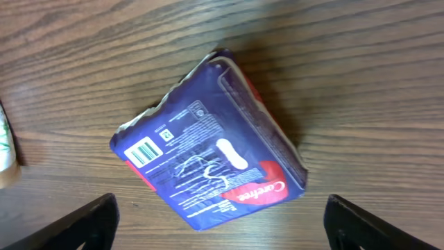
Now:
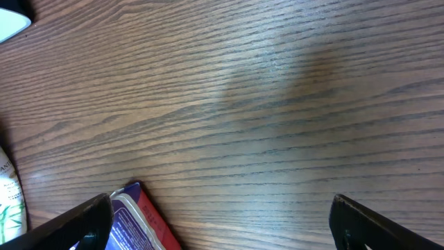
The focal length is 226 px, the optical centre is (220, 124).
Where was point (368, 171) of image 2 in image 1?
[418, 57]
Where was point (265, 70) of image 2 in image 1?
out of view
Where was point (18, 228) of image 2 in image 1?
[7, 151]
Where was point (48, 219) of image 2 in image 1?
[41, 141]
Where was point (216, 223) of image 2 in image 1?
hidden
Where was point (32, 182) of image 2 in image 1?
[15, 98]
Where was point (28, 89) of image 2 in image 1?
out of view
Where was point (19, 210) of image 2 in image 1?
[4, 132]
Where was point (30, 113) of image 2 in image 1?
[0, 0]
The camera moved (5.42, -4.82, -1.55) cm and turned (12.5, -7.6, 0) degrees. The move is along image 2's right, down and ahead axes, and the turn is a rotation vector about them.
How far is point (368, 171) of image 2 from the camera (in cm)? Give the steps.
Same point in image 1: (418, 57)
Lens distortion: small
Corrected for the turn = (418, 57) rotated by (-12.5, 7.6, 0) degrees = (468, 103)
Shift in x = 468 - 368 = 100 px
Pixels from centre = 468 - 220 = 248 px
Depth = (focal length * move right - pixels from centre * move ahead) / shift = (226 * 5.42 - 248 * (-1.55)) / 100 = (1224.92 - (-384.4)) / 100 = 1609.32 / 100 = 16.1 cm
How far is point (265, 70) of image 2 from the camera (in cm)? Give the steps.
Same point in image 1: out of view, so can't triangulate
Estimated depth ~ 16.1 cm
